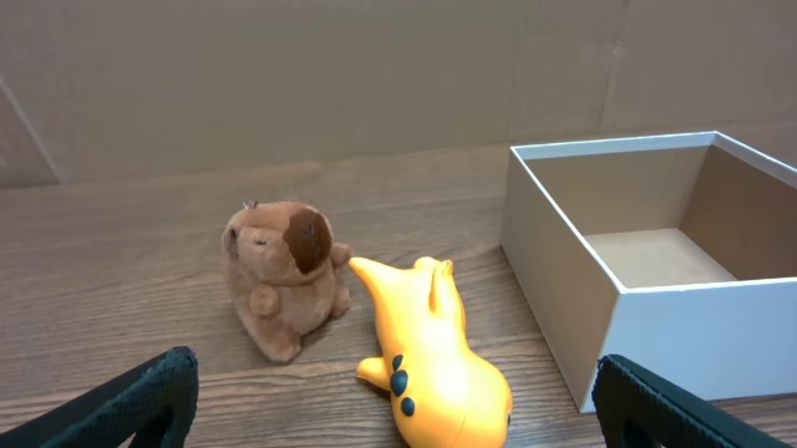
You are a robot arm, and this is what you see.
Q1. To grasp the brown plush toy at (287, 274), what opening width is needed? I need it in cm.
A1. 8.9 cm

Q2. If I drew a straight line from the brown plush toy at (287, 274) to the yellow toy at (435, 366), how long would it be? I need it in cm.
A2. 11.2 cm

Q3. I want to know how far the brown plush toy at (287, 274) is from the camera. I need it in cm.
A3. 26.2 cm

